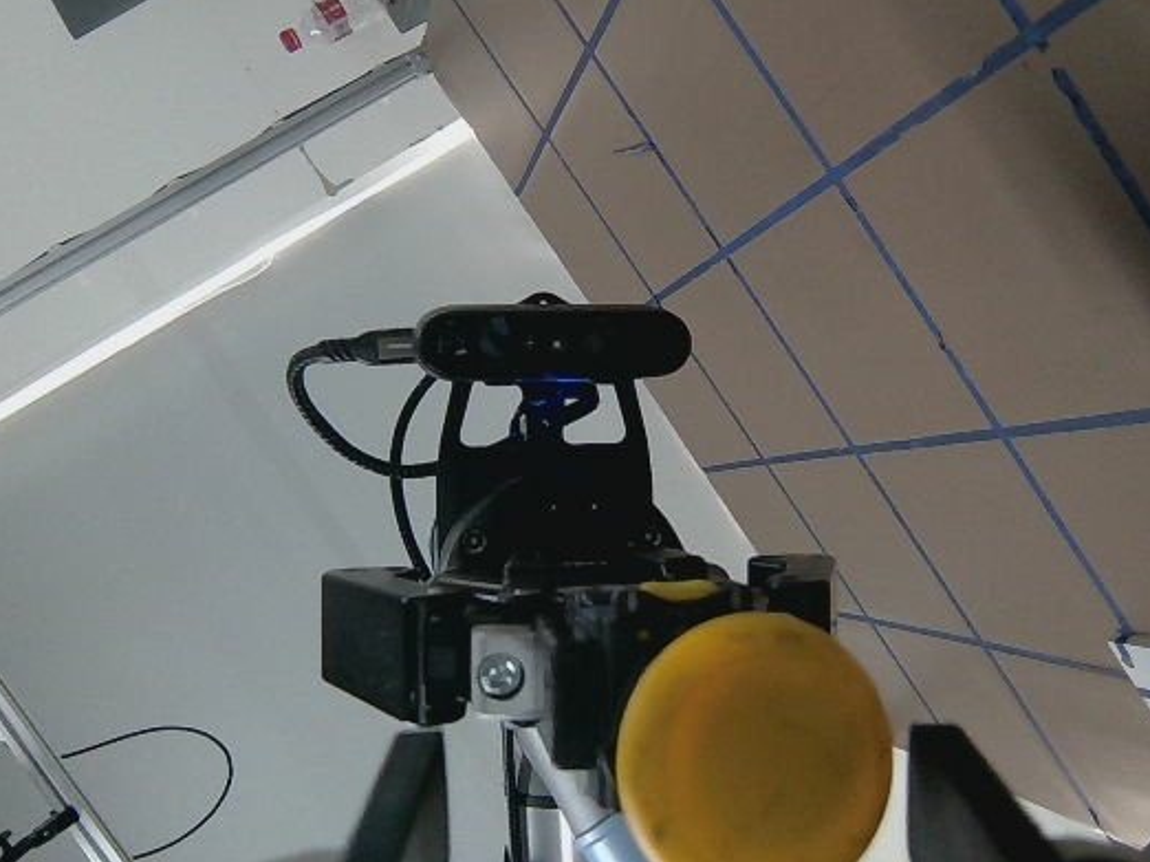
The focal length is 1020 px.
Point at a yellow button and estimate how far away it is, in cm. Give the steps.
Position in the image: (756, 735)
Edge pixels: (617, 761), (891, 761)
Size in pixels = 891 − 617 = 274 px
Real size ≈ 3.6 cm
Depth = focal length × real size / size in pixels = 1020 × 3.6 / 274 = 13.4 cm
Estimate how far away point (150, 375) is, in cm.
238.2
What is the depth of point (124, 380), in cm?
237.0
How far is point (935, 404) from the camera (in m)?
0.854
